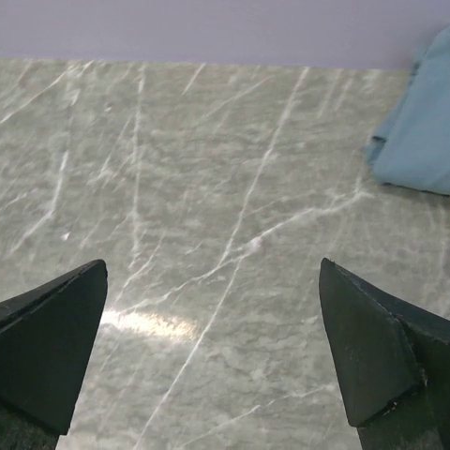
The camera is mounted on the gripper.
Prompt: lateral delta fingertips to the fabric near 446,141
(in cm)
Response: 23.6 cm right.

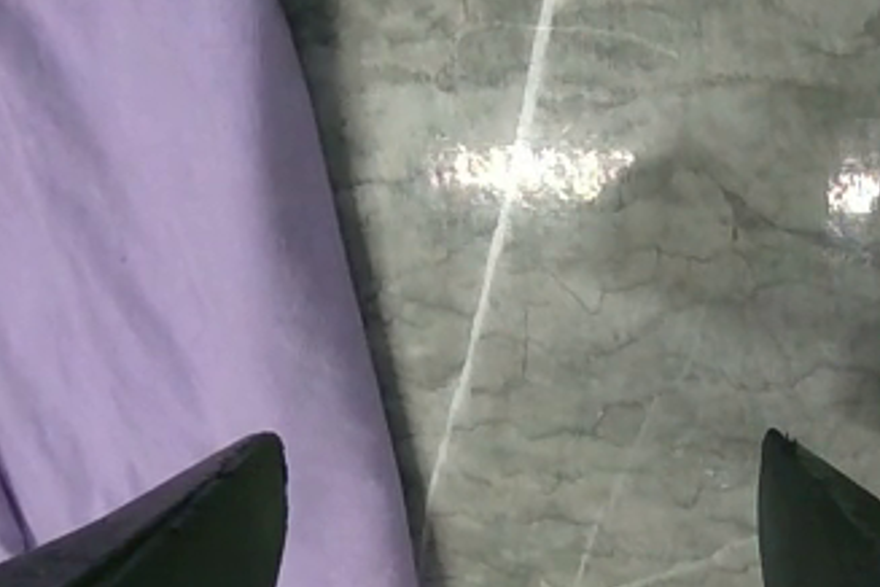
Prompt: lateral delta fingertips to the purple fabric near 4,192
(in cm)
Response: 11.9 cm left.

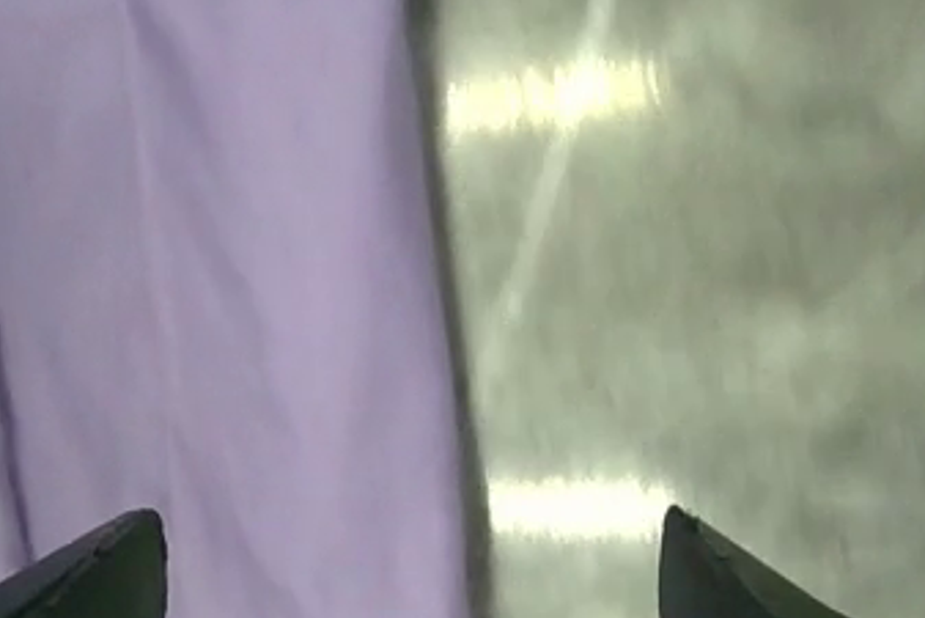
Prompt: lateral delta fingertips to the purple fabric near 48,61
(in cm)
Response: 10.5 cm left.

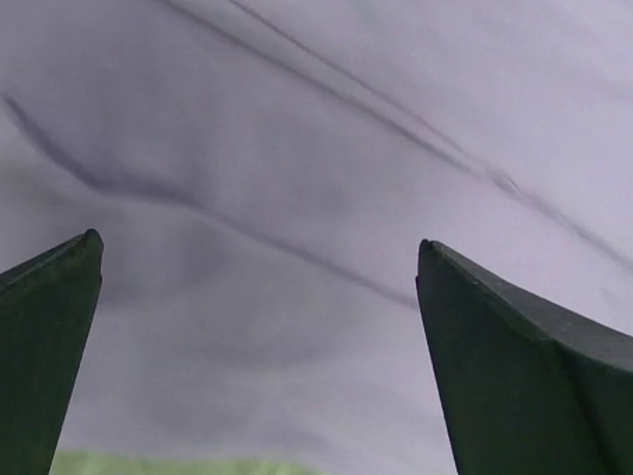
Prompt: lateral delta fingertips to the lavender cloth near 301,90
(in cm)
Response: 1.3 cm right.

